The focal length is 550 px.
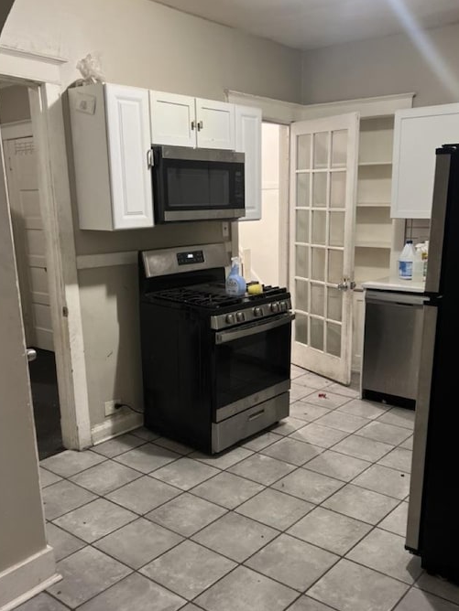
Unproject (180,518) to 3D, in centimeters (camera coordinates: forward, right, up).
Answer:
(253, -23, -99)

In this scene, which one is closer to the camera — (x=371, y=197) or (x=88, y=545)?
(x=88, y=545)

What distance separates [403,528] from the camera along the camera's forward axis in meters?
2.42

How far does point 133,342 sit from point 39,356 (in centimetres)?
204

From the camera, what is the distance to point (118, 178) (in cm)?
288

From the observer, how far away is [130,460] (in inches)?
122

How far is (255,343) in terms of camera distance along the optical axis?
325 centimetres

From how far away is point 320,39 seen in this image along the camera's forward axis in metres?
4.20

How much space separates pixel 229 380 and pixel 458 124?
223 cm

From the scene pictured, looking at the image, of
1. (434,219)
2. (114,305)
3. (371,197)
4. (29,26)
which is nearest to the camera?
(434,219)

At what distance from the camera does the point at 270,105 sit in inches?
167

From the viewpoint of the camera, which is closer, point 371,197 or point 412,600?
point 412,600

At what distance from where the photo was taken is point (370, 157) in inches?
174

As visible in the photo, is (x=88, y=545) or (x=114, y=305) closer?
(x=88, y=545)

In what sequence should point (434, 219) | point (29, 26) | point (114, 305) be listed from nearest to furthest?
point (434, 219) < point (29, 26) < point (114, 305)

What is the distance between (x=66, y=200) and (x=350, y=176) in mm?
2071

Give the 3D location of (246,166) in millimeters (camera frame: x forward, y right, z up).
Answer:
(3647, 115, 913)

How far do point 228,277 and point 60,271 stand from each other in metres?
0.96

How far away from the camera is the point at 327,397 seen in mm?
4069

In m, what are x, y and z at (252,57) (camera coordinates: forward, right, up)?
(4.05, 0.17, 1.79)

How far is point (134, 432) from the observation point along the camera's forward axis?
137 inches

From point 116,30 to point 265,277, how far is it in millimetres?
2985

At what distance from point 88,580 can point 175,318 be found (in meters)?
1.44
